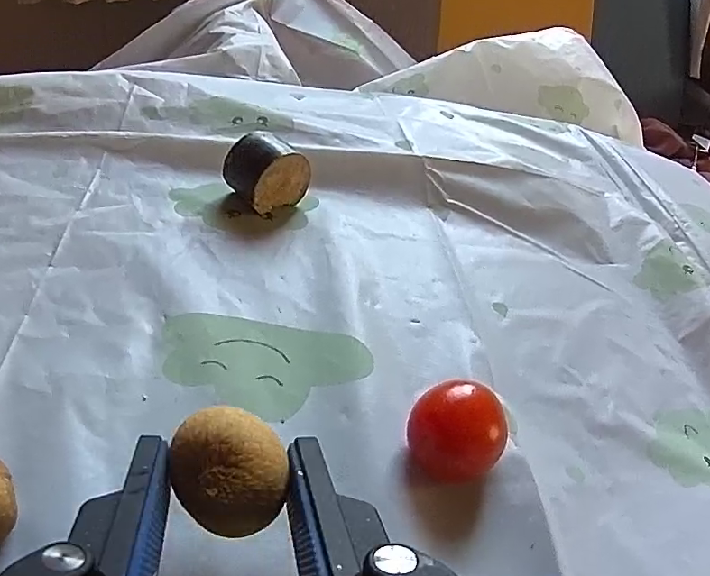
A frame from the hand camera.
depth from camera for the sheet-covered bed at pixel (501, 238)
10.7 inches
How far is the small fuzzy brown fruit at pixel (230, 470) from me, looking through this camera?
4.1 inches
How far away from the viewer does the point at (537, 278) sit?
9.9 inches
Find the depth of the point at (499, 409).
5.9 inches
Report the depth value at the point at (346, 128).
12.8 inches
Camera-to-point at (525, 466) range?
6.3 inches
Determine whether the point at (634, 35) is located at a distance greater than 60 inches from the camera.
no
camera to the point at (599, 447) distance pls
6.9 inches
